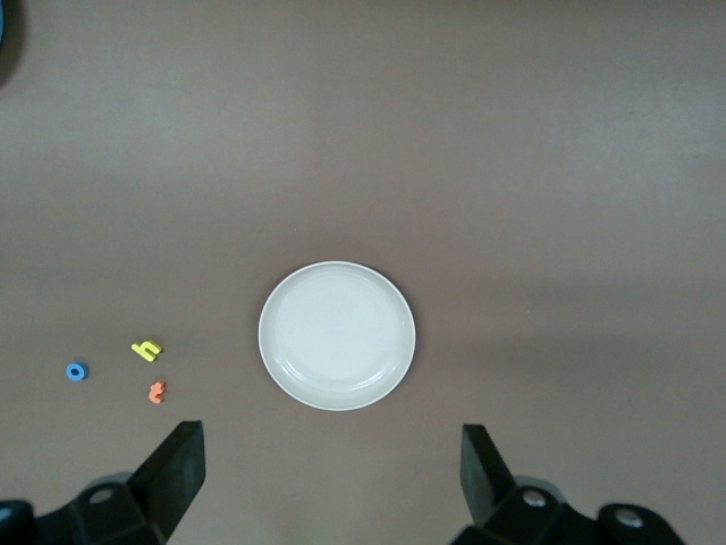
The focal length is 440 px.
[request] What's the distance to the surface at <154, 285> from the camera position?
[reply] 22.6 inches.
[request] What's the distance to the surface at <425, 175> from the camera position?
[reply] 21.1 inches.
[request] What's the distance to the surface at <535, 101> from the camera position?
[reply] 20.3 inches.
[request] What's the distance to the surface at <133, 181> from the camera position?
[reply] 21.5 inches.
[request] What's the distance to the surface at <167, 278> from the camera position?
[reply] 22.5 inches.
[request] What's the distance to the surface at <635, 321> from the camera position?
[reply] 22.3 inches.
